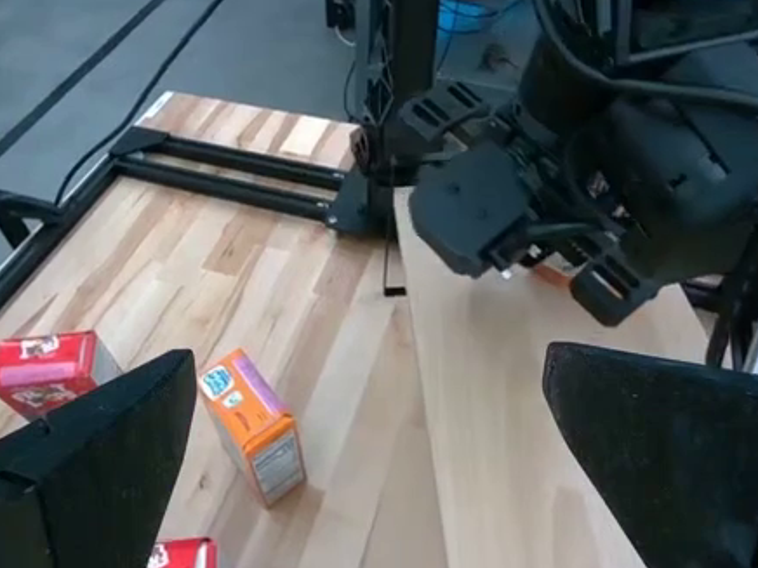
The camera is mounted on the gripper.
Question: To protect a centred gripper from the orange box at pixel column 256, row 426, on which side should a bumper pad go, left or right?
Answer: left

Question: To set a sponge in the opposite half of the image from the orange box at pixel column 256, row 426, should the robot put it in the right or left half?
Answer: right

